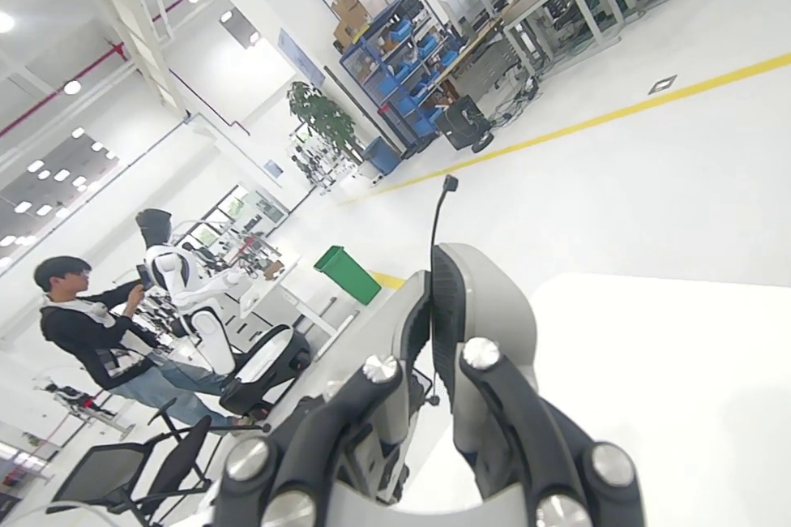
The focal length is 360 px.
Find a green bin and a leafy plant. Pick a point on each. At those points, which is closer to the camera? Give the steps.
Green bin: pixel (335, 263), depth ≈ 262.3 cm
Leafy plant: pixel (310, 106), depth ≈ 520.8 cm
Depths: 262.3 < 520.8
Closer to the camera: green bin
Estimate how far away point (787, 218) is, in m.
1.095
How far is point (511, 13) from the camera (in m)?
3.471
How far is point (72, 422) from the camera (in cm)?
465.7
